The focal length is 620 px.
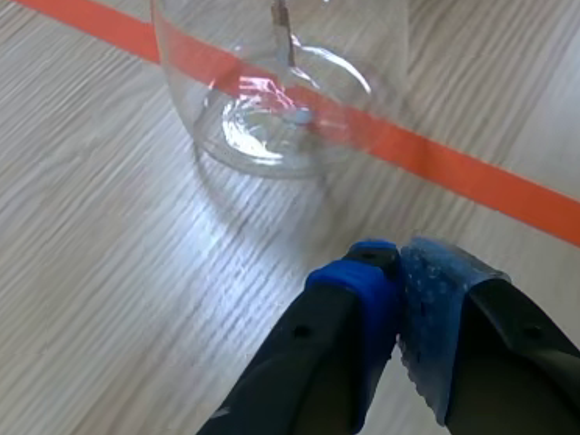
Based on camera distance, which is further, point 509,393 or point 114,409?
point 114,409

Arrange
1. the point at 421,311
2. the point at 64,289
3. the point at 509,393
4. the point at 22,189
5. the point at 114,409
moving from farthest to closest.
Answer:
the point at 22,189, the point at 64,289, the point at 114,409, the point at 421,311, the point at 509,393

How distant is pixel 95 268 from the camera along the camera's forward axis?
24.0cm

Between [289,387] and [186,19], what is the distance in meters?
0.149

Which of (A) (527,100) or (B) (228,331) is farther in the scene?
(A) (527,100)

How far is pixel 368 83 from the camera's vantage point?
22.3 cm

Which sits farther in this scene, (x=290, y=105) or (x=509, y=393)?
(x=290, y=105)

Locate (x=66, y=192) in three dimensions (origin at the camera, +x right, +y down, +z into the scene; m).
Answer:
(-0.091, -0.010, 0.260)

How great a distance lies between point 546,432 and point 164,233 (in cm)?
18.6

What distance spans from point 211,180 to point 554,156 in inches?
5.60

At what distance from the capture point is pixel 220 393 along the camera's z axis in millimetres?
208

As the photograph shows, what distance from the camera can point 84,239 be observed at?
24.7 centimetres

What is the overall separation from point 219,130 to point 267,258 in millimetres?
50

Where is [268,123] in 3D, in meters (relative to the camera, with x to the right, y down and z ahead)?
(-0.007, -0.033, 0.222)

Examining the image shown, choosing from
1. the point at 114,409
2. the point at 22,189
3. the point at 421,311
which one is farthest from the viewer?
the point at 22,189

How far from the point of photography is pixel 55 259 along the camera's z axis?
0.244 metres

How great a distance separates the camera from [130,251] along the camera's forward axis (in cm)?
24.2

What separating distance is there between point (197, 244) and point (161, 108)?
0.074m

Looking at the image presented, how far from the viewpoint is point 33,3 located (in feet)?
1.076

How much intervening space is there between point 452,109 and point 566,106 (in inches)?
1.98

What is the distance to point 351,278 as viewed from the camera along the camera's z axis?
113 millimetres

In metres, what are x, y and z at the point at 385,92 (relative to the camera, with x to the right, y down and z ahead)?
(0.037, -0.048, 0.237)

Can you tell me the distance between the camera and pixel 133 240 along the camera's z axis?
0.244 meters
